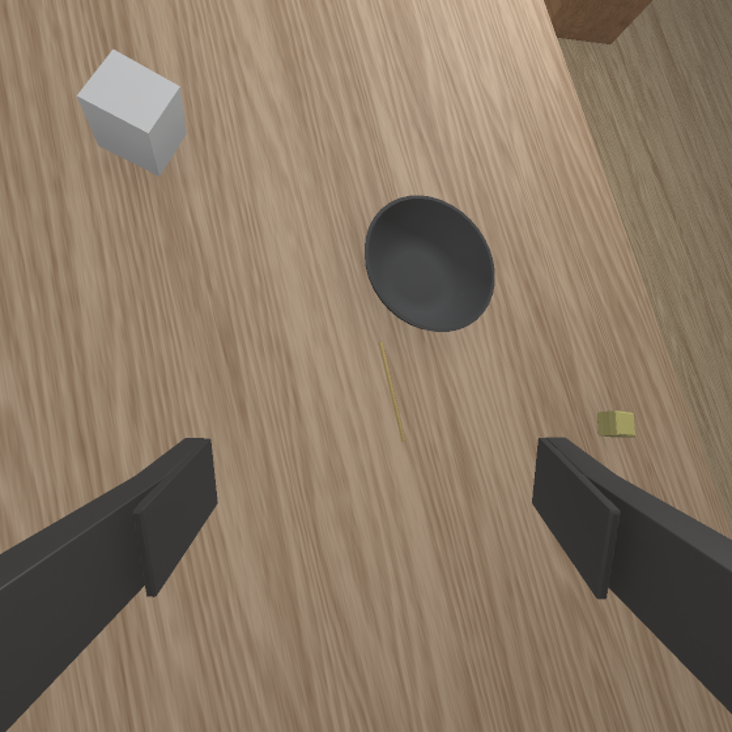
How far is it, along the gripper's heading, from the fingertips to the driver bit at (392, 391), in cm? 19.6
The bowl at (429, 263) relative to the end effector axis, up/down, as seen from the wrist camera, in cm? up 6.4
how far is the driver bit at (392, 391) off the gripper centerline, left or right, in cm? right 1.6
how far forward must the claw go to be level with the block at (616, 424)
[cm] 23.6
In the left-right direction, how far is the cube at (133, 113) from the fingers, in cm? left 15.3
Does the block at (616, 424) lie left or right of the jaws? right
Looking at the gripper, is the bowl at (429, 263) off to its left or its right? right
